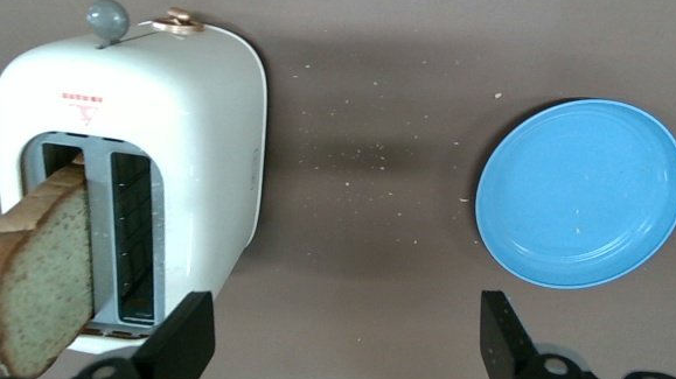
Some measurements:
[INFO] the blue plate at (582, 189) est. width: 7.8 inches.
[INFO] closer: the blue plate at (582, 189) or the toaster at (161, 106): The toaster.
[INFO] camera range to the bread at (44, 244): 9.9 inches.
